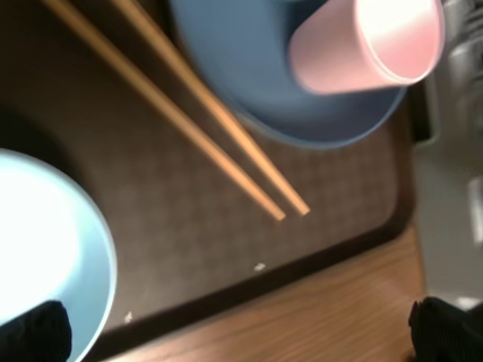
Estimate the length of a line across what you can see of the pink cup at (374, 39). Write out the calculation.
Real size ≈ 10.1 cm
Opposite edges: (291, 39), (443, 39)
Size in pixels = 443 - 291 = 152 px
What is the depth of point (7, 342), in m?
0.07
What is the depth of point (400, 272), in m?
0.35
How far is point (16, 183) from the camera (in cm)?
19.9
